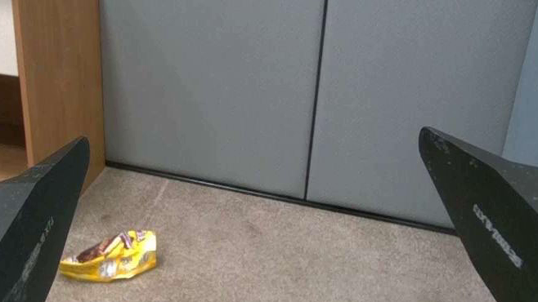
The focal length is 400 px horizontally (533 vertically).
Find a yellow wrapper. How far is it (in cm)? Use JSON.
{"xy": [110, 255], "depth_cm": 74.0}
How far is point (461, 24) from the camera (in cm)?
81.0
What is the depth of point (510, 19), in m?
0.788
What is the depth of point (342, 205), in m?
0.982
